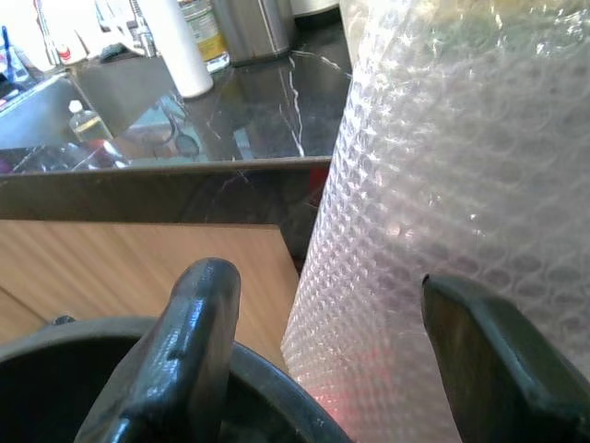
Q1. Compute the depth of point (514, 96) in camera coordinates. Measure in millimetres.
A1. Approximately 96 millimetres

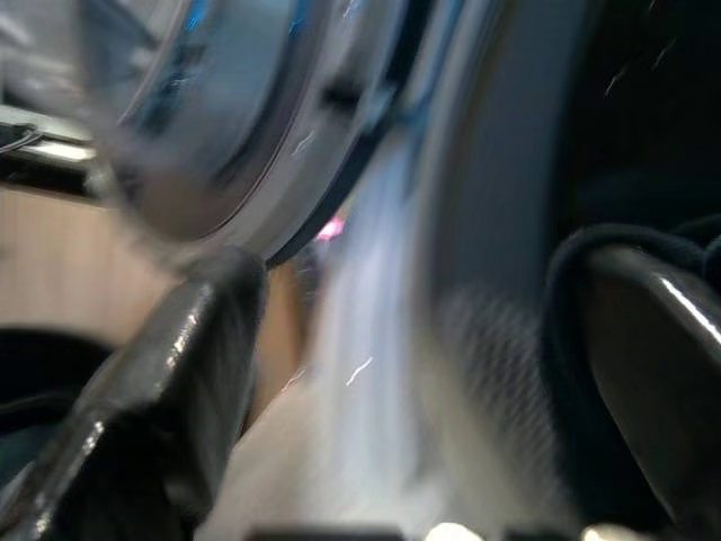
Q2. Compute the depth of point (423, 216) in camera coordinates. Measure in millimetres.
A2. Approximately 222 millimetres

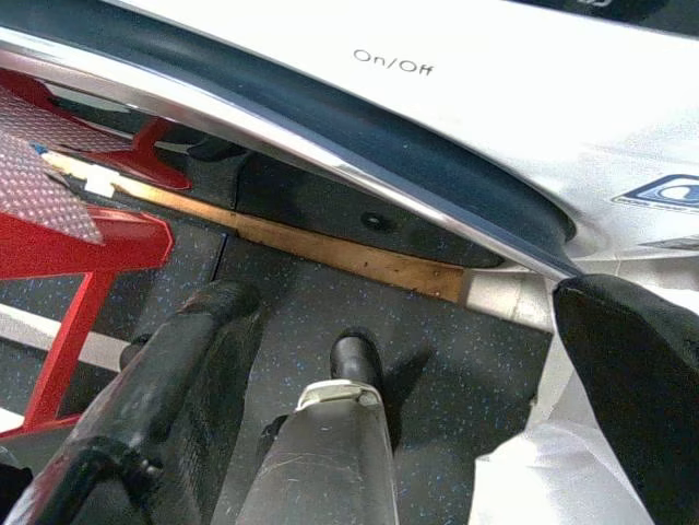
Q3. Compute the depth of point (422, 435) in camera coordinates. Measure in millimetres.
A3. Approximately 623 millimetres

